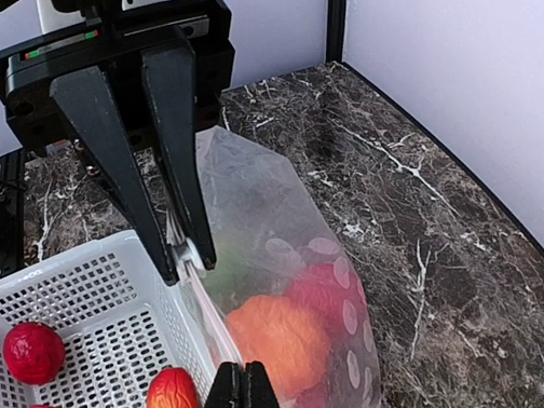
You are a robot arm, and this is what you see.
Comparing point (312, 71) and point (484, 2), the more distant object is point (312, 71).
The distance from the camera to point (5, 267) is forty-four centimetres.
Of point (243, 66) and point (76, 2), the one sitting further away is point (243, 66).
The estimated depth of point (163, 367) from the camera is thirty-eight centimetres.
Seen from the camera, point (89, 269) lies at a depth of thirty-six centimetres.
